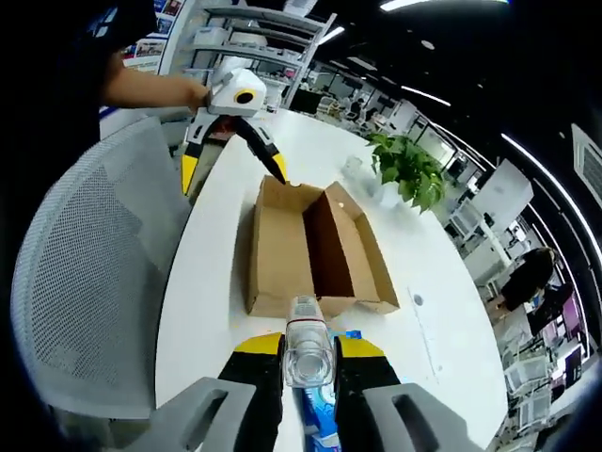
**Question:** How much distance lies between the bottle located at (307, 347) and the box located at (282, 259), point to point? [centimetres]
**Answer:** 31.5 cm.

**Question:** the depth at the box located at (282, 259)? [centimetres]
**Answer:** 40.3 cm.

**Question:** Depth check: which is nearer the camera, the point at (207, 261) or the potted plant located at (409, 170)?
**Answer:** The point at (207, 261).

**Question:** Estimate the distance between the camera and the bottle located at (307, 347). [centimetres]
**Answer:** 9.3 cm.

